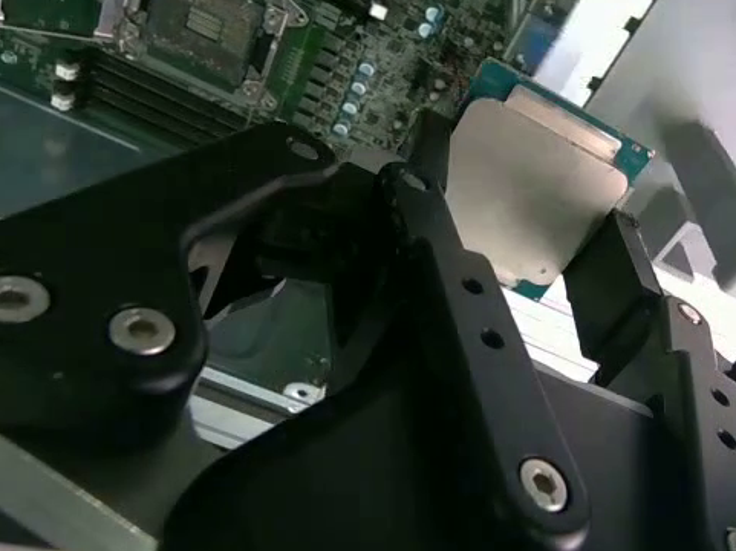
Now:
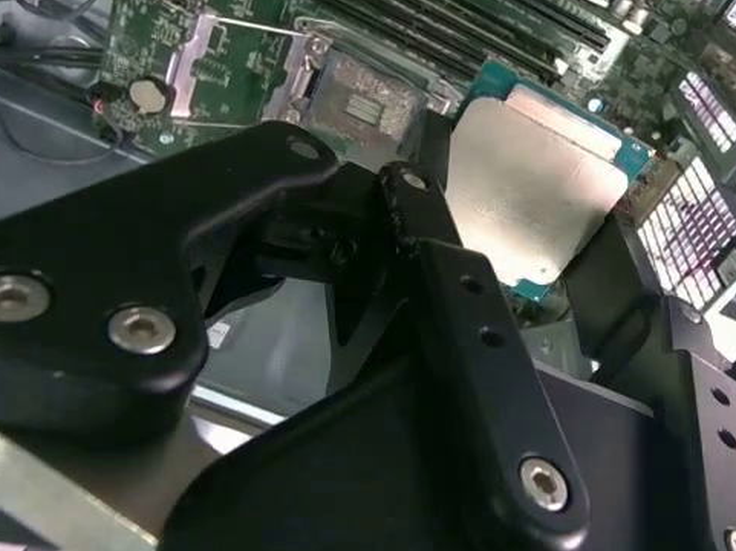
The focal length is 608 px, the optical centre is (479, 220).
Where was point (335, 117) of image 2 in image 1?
[177, 32]
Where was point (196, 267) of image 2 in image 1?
on the gripper
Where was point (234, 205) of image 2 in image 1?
on the gripper
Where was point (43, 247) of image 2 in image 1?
on the gripper
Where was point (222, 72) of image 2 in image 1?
out of view
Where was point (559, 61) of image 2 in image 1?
out of view
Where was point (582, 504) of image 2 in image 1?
on the gripper
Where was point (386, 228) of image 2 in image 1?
on the gripper
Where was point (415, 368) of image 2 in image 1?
on the gripper
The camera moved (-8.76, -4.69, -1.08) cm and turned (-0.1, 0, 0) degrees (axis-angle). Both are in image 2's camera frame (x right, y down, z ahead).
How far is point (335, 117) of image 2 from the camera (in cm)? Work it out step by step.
In image 1: (177, 32)
Lens distortion: small
Without the rotation = (177, 32) rotated by (0.1, 0, 0) degrees = (177, 31)
Shift in x = 177 - 335 = -158 px
Pixels from centre = 177 - 479 = -302 px
Depth = (focal length * move right - pixels from centre * move ahead) / shift = (608 * (-8.76) - (-302) * (-1.08)) / (-158) = (-5326.08 - 326.16) / (-158) = -5652.24 / (-158) = 35.8 cm
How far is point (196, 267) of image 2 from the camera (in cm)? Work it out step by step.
In image 1: it moves with the camera, so can't triangulate
Depth by eye: about 8.1 cm
